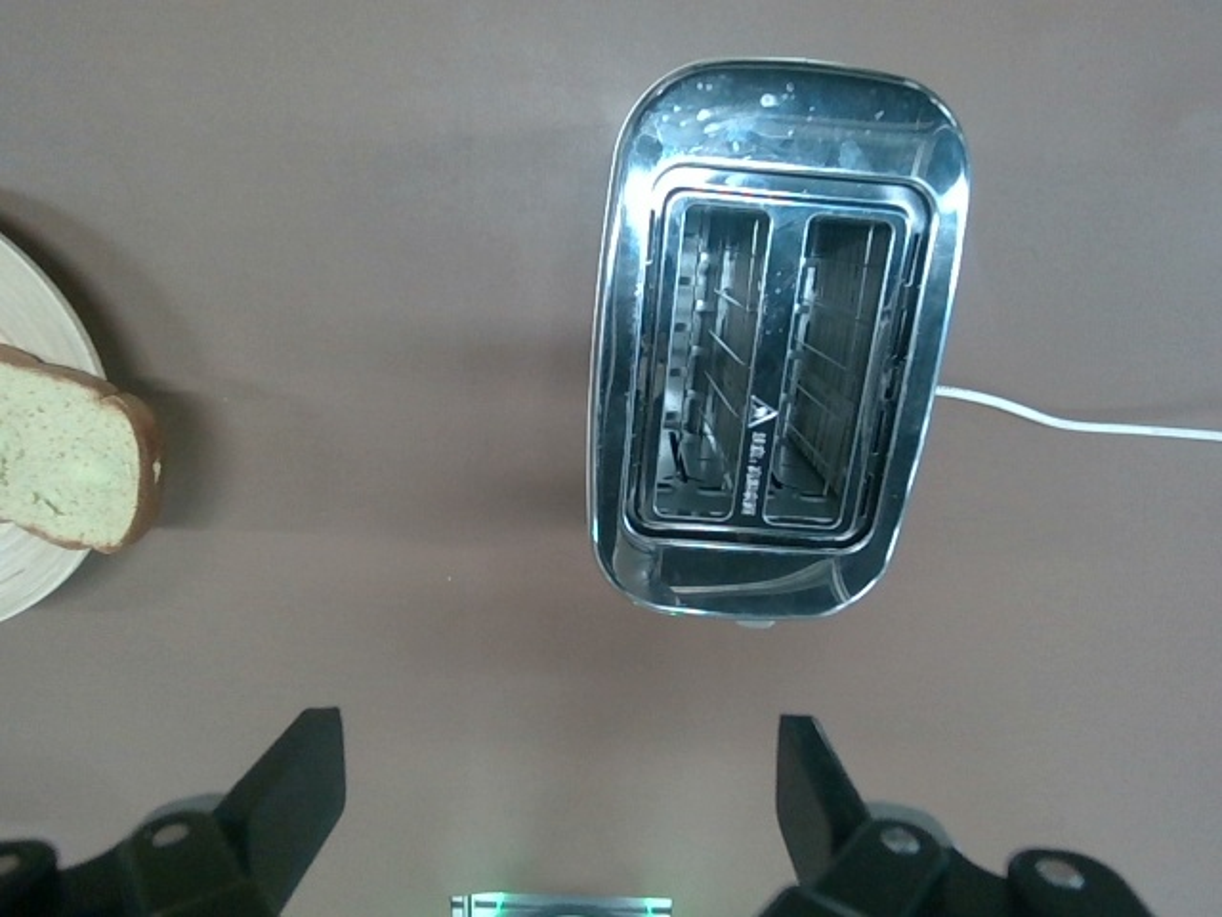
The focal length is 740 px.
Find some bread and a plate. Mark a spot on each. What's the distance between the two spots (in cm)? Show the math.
Bread: at (79, 440), depth ≈ 45.7 cm
Plate: at (41, 323), depth ≈ 46.4 cm
Offset in the image plane ≈ 8.0 cm
Depth offset = 46.4 - 45.7 = 0.7 cm
Distance = √(offset in the image plane² + depth offset²) = √(8.0² + 0.7²) = 8.0 cm
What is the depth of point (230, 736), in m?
0.60
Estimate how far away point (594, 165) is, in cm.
47.0
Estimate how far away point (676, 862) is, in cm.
64.3
